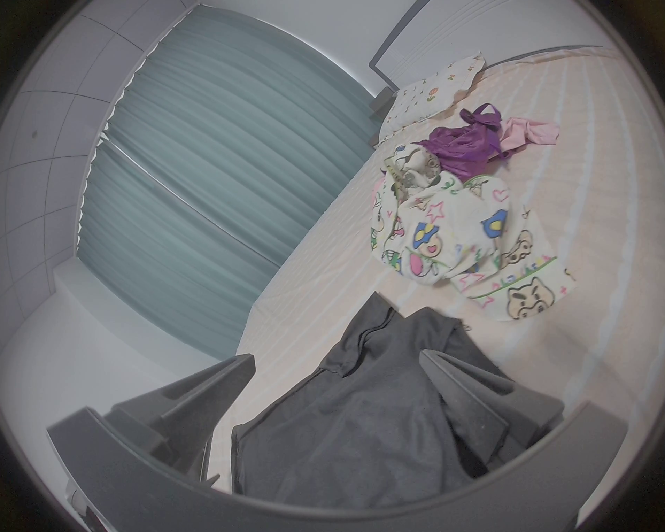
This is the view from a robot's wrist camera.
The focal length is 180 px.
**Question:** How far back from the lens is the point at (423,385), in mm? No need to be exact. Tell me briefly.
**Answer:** Around 156 millimeters.

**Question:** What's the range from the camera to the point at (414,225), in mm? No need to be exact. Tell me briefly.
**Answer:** 213 millimeters or so.

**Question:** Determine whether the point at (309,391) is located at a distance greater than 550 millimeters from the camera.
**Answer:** No

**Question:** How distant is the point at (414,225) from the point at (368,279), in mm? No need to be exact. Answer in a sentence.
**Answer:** They're about 172 millimeters apart.

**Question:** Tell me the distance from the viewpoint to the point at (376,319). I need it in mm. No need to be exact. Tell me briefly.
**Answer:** About 257 millimeters from the camera.

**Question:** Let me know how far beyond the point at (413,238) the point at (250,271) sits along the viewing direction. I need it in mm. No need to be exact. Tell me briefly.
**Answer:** 1410 millimeters more distance.

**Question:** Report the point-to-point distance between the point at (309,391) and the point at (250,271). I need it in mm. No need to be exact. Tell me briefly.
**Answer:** About 1533 millimeters.

